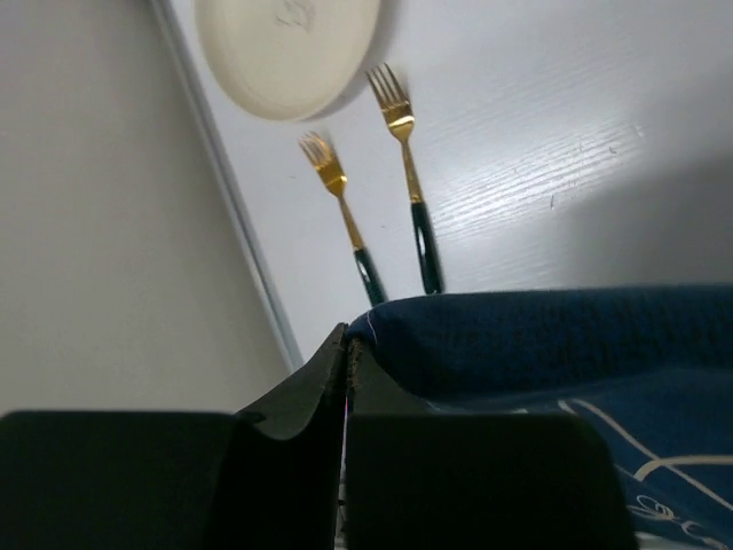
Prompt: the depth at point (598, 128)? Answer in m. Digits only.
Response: 0.291

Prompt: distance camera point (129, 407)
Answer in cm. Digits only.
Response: 39.8

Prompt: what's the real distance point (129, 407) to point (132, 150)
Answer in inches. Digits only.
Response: 10.0

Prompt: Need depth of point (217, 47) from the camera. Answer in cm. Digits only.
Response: 42.1

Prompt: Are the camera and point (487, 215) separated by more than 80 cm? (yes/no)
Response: No.

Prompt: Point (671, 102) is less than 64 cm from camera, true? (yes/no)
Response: Yes.

